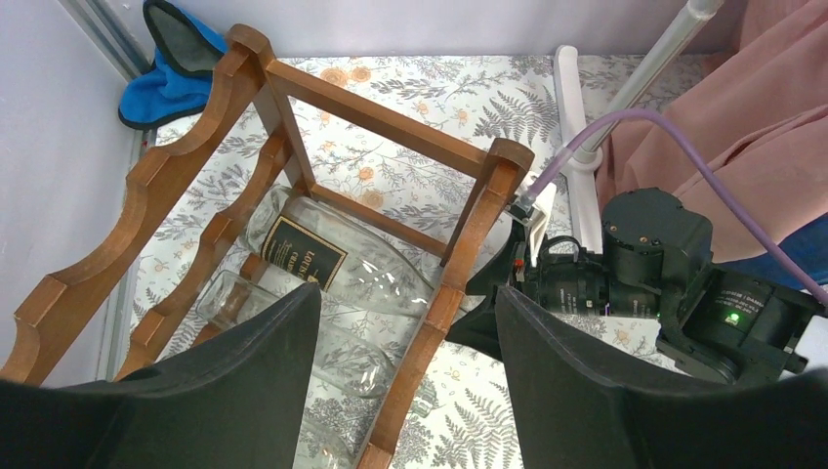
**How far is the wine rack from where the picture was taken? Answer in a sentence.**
Looking through the camera, the wine rack is about 12.4 inches away.

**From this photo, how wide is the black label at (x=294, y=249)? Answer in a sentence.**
Measured across, the black label at (x=294, y=249) comes to 1.9 inches.

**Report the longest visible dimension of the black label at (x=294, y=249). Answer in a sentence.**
The overall length of the black label at (x=294, y=249) works out to 3.3 inches.

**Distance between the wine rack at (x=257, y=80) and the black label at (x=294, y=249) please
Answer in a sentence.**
The distance separating the wine rack at (x=257, y=80) and the black label at (x=294, y=249) is roughly 6.9 inches.

